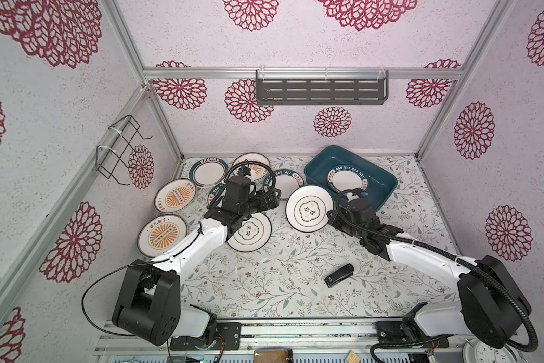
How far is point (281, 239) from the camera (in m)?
0.96
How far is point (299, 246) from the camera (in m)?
0.94
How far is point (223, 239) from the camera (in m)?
0.60
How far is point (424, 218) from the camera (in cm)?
102.2
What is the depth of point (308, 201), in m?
0.93
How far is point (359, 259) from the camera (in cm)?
91.2
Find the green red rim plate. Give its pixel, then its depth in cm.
(205, 172), 117.0 cm
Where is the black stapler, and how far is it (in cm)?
(349, 268), 84.9 cm
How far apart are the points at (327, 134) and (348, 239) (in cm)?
51.2
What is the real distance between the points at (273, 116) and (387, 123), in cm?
52.4
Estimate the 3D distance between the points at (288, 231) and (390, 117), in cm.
67.7
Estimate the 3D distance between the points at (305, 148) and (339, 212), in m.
0.56
